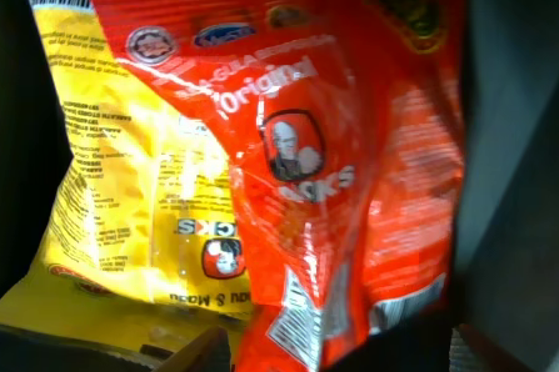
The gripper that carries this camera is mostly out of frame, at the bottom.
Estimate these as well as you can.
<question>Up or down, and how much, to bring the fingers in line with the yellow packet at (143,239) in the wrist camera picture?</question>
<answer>0.2cm up</answer>
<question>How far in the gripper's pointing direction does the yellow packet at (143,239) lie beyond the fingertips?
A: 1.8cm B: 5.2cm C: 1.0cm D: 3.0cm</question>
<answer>B</answer>
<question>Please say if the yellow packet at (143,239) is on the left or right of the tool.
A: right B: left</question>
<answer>B</answer>
